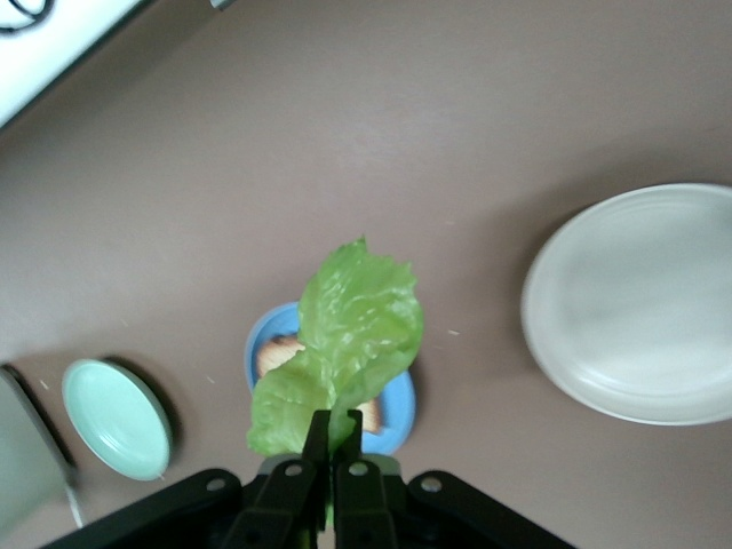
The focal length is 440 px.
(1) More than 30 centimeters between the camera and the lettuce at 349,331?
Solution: no
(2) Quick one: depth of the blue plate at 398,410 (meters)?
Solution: 0.465
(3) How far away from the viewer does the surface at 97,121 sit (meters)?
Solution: 0.516
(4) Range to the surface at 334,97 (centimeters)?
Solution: 40.6
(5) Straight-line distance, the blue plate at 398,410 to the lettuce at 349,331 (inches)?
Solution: 12.6
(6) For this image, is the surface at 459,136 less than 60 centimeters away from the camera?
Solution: yes
